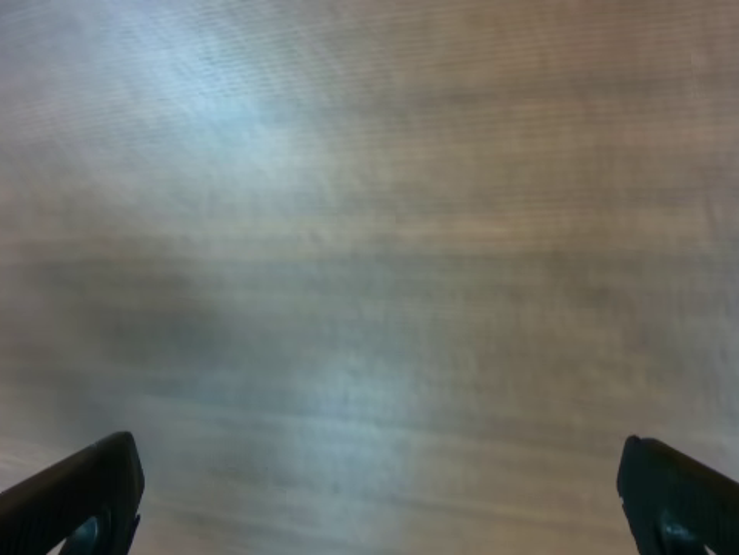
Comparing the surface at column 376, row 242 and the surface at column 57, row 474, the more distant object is the surface at column 376, row 242.
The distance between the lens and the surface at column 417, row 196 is 184 mm.
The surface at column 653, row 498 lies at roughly 82 mm from the camera.
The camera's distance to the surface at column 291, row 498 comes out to 261 mm.
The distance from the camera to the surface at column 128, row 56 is 207 mm.
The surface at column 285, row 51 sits 183 mm from the camera.
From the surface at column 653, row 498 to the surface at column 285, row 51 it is 175 mm.
